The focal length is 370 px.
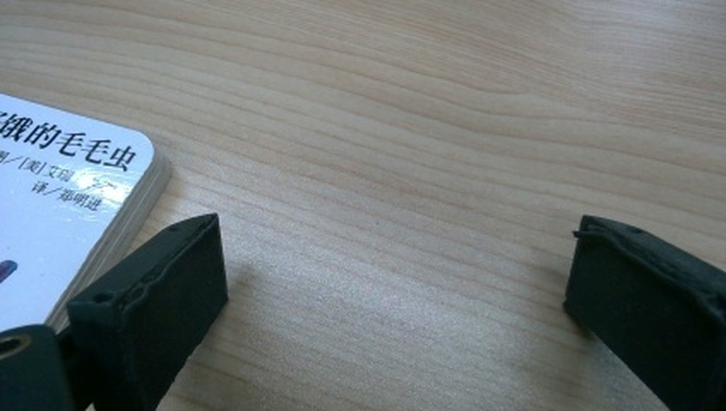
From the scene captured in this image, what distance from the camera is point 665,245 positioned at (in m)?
0.068

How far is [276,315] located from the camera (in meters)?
0.093

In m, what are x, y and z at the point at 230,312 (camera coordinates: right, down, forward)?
(-0.033, 0.027, 0.094)

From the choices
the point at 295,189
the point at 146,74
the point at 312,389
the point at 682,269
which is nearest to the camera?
the point at 682,269

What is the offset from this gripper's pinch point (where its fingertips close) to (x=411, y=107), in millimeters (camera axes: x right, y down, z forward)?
(8, -39, 12)

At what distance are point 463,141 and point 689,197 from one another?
0.067m

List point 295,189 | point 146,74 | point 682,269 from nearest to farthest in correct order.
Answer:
point 682,269, point 295,189, point 146,74

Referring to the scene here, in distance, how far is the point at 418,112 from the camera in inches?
4.87

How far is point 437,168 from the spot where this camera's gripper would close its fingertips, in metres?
0.023

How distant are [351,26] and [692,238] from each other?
13.0 cm

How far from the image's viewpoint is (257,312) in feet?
0.308

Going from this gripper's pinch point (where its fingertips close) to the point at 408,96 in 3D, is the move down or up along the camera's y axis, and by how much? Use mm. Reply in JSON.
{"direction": "up", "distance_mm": 43}

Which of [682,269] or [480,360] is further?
[480,360]

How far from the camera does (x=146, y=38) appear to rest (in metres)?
0.141

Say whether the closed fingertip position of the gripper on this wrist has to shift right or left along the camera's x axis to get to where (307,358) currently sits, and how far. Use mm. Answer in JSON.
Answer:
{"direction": "left", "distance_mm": 22}

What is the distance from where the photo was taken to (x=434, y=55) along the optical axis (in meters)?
0.136

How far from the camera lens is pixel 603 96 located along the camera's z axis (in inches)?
4.96

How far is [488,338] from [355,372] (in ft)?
0.110

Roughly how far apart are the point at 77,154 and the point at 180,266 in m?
0.064

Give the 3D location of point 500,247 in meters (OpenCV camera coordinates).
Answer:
(0.038, 0.012, 0.101)

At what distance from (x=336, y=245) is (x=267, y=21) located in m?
0.099

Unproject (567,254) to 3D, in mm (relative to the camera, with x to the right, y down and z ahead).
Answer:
(56, 13, 100)

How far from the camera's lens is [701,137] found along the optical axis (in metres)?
0.118

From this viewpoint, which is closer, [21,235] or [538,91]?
[21,235]

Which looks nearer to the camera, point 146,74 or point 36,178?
point 36,178

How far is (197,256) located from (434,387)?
6.0 centimetres

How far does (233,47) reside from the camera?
139 mm
